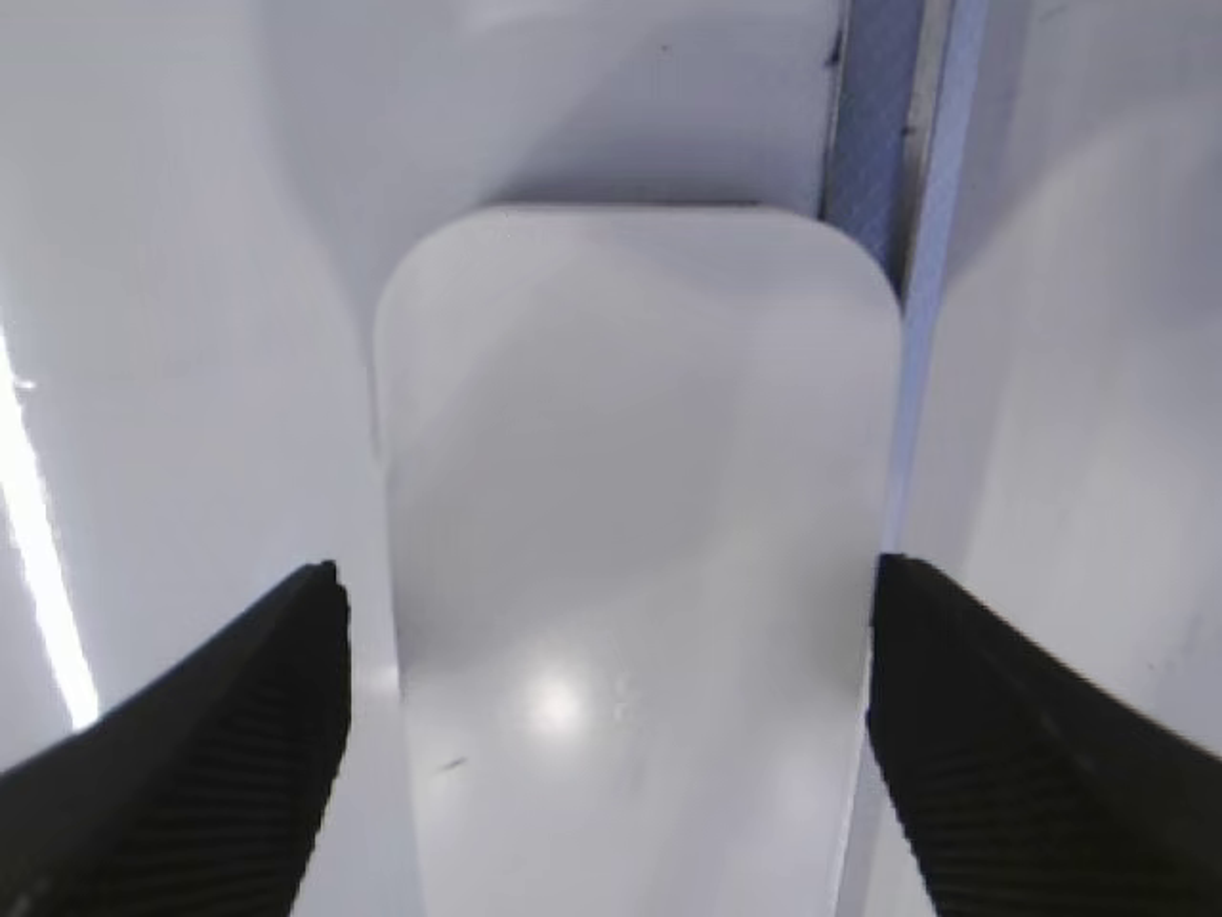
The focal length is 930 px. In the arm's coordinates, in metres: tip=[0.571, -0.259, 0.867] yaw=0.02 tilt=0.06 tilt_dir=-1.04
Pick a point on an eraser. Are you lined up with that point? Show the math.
Eraser: at (631, 423)
Going straight down, the gripper lands at: (604, 594)
Offset right in the image ≈ 0.003 m
Offset up in the image ≈ 0.024 m
Image right, in the arm's axes = (cos(yaw), sin(yaw)) = (cos(0.02), sin(0.02)) = (1.000, 0.020)
Image up, in the arm's axes = (-sin(yaw), cos(yaw)) = (-0.020, 1.000)
Move = offset right * image right + offset up * image up = 0.003 * (1.000, 0.020) + 0.024 * (-0.020, 1.000) = (0.003, 0.024) m
Target = tip + move = (0.571, -0.259) + (0.003, 0.024) = (0.574, -0.235) m
Length of the move = sqrt(0.003^2 + 0.024^2) = 0.024 m
Lined up (within 0.02 m)? 0.024 >= 0.02, so no
